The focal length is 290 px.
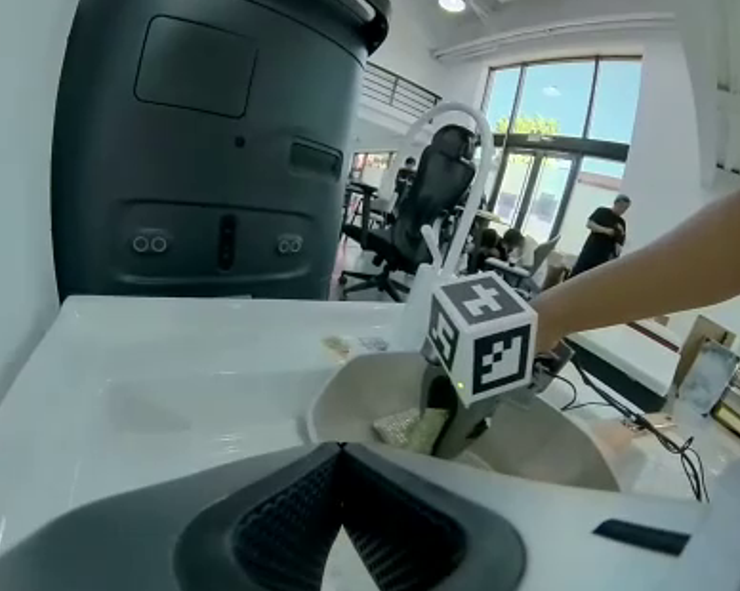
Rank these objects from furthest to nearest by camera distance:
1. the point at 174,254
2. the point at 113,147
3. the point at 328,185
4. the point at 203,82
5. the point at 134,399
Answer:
the point at 328,185 > the point at 174,254 > the point at 203,82 > the point at 113,147 > the point at 134,399

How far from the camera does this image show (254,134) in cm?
37.2

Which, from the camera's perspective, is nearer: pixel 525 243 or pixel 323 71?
pixel 323 71

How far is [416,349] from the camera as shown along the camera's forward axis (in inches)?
15.25

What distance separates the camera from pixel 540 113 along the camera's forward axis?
4498 millimetres

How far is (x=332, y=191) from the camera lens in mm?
522

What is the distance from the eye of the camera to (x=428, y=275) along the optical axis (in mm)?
375

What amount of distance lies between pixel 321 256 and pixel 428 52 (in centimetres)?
728.1

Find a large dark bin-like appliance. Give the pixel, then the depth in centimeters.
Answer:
(218, 100), 31.6 centimeters

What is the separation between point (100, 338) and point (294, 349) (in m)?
0.208

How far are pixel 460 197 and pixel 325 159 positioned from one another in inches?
49.15

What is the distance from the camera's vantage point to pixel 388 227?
1.718 metres

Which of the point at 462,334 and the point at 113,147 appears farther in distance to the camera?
the point at 113,147

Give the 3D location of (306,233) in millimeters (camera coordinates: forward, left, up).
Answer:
(513, 116, 115)

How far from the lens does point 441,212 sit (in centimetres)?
151.3

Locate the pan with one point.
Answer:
[580,454]

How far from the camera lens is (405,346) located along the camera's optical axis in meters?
0.393

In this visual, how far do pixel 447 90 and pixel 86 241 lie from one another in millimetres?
7687

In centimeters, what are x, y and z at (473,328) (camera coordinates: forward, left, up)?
(19.7, -7.3, -2.3)
